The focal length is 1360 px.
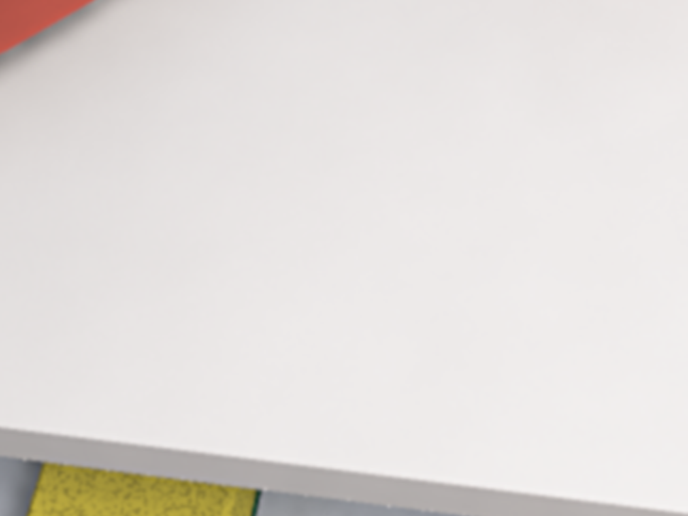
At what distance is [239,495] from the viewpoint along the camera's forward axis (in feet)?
1.245

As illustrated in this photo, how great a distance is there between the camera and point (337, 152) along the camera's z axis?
0.886ft

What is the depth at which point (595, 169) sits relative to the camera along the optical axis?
10.20 inches

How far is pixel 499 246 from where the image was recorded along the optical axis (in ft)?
0.827

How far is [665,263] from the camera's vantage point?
0.245m

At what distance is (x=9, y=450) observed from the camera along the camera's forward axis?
253 millimetres

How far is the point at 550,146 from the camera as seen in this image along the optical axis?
0.865ft

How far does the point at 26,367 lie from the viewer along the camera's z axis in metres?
0.251
